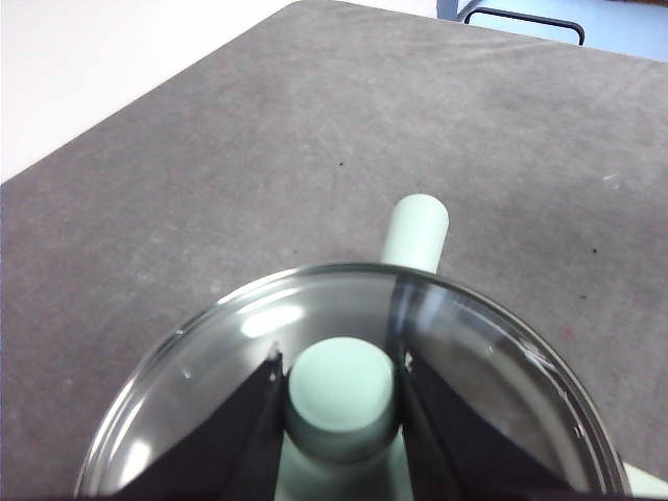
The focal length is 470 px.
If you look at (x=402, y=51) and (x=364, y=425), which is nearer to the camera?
(x=364, y=425)

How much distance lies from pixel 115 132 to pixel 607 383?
1.755ft

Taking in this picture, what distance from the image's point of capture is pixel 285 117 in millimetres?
546

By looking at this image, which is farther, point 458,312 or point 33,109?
point 33,109

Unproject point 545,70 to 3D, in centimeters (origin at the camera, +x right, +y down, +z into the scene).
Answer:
(25.3, -22.5, 59.3)

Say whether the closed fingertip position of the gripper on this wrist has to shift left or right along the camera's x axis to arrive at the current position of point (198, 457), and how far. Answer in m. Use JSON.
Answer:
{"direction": "left", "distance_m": 0.024}

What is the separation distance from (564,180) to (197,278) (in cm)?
34.7

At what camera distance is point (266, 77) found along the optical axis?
61.2 centimetres

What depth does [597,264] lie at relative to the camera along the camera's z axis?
0.381 meters

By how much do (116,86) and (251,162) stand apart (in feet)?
0.687

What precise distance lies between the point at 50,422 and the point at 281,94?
1.390 ft

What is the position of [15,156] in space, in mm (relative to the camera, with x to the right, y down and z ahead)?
(-334, -97, 486)

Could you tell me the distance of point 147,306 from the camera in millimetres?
369

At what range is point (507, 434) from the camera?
16.9 centimetres

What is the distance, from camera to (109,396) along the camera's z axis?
319mm

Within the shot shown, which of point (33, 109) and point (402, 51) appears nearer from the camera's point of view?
point (33, 109)

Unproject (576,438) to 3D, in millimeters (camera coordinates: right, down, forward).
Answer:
(79, 63, 160)

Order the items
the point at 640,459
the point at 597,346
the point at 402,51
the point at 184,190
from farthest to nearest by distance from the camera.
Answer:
the point at 402,51, the point at 184,190, the point at 597,346, the point at 640,459

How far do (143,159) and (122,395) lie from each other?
0.392 metres

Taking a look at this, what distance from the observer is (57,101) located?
0.505 meters

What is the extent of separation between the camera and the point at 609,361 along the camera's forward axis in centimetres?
32.4

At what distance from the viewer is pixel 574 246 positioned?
395mm

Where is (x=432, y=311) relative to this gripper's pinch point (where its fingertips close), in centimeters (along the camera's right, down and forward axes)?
(3.6, -0.5, 6.9)

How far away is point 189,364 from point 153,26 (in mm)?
537

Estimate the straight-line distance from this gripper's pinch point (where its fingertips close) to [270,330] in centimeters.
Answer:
7.3

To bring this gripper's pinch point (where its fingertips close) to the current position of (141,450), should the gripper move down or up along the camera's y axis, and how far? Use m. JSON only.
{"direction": "down", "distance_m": 0.037}

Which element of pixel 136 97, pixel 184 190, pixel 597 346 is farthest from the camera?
pixel 136 97
